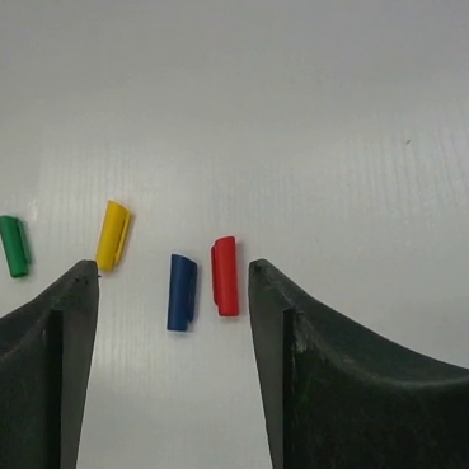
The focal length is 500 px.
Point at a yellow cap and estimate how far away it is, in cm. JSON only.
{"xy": [118, 216], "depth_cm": 29.5}
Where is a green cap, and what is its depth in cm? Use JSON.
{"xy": [10, 226], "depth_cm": 31.8}
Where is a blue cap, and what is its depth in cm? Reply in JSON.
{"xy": [183, 268], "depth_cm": 27.4}
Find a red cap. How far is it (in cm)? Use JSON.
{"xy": [223, 254], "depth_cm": 26.7}
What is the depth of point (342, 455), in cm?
6.6
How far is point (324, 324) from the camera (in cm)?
9.4
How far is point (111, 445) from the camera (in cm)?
26.8
